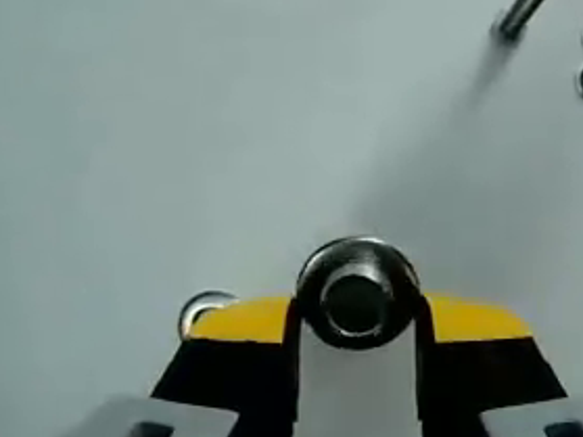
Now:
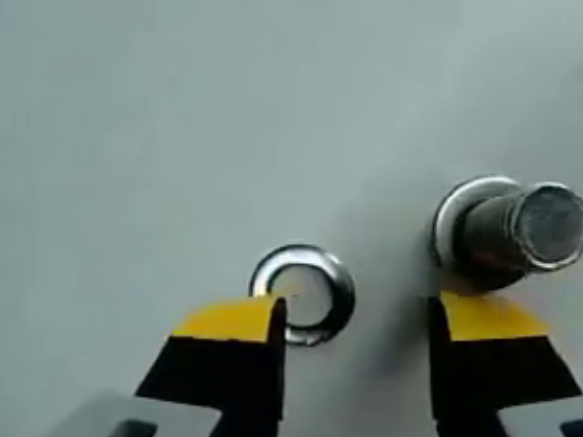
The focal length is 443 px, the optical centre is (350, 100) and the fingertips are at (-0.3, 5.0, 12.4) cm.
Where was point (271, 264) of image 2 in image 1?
[193, 307]
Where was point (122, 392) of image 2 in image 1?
[136, 394]
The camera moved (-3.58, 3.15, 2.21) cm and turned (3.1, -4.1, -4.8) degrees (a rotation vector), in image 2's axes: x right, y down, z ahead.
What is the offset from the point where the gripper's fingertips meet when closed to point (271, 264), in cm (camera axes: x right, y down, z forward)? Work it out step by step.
Match in image 1: (193, 307)
Lens distortion: too large to triangulate
Depth by eye ≈ 14.5 cm
Right of the camera ≈ -2.7 cm
Down from the camera ≈ 5.7 cm
From the fingertips = (right, down, depth) - fingertips = (-2.7, 5.7, 14.5) - (-0.3, 5.0, 12.4) = (-2.4, 0.7, 2.1) cm
Between the fingers? no
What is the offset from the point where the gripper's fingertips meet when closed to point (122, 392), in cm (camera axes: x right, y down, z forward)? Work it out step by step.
Match in image 1: (136, 394)
Lens distortion: too large to triangulate
Depth by eye ≈ 13.0 cm
Right of the camera ≈ -9.1 cm
Down from the camera ≈ 11.6 cm
From the fingertips = (right, down, depth) - fingertips = (-9.1, 11.6, 13.0) - (-0.3, 5.0, 12.4) = (-8.8, 6.6, 0.6) cm
Between the fingers? no
